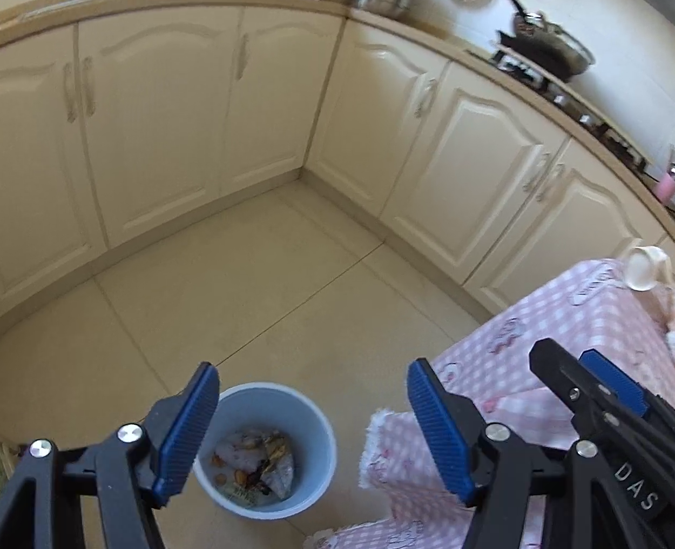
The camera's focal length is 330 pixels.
What's the distance from my viewpoint to the spot at pixel x=171, y=267? Answer: It's about 975 millimeters away.
How far do you reckon the spot at pixel x=498, y=383 is from the spot at pixel x=59, y=441? Answer: Approximately 948 millimeters.
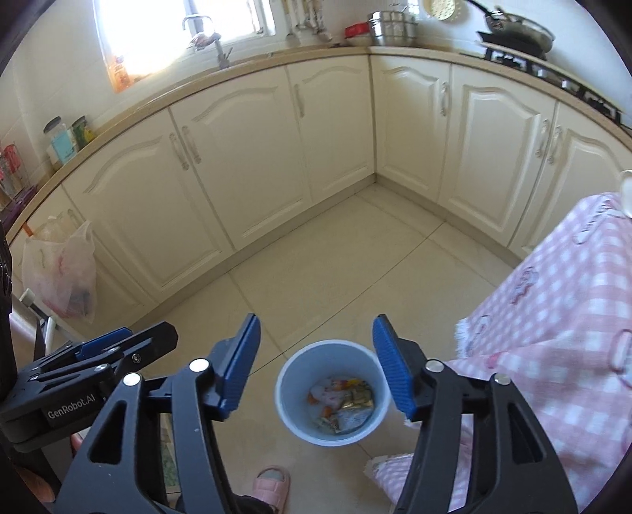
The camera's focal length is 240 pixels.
What's the distance from my viewpoint to the spot at pixel x=159, y=309? Answer: It's about 950 millimeters away.
How far do you reckon the spot at pixel x=368, y=257 is from the spot at pixel x=254, y=380? Answer: Approximately 673 millimeters.
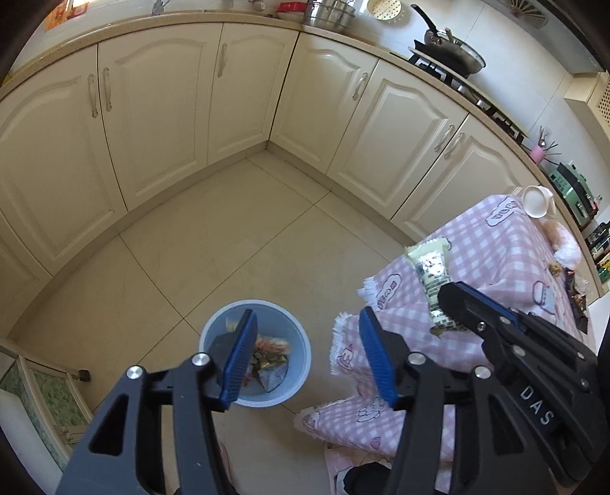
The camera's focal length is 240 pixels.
What's the distance from my viewpoint to the spot at pixel x=193, y=90? Answer: It's about 615 millimeters away.
How far do you reckon the spot at pixel x=341, y=148 is from the spot at pixel x=320, y=321? Answer: Approximately 797 millimeters.
